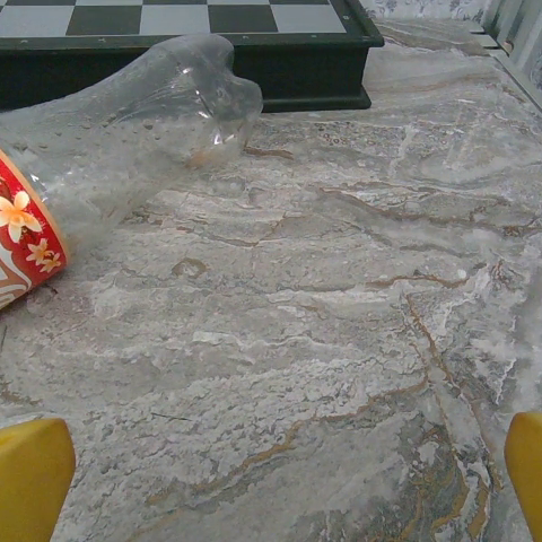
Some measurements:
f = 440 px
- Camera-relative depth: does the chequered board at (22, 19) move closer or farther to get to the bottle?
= closer
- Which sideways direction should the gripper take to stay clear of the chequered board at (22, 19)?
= right
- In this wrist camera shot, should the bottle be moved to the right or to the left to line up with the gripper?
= right
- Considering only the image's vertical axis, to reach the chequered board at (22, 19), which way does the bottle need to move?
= up
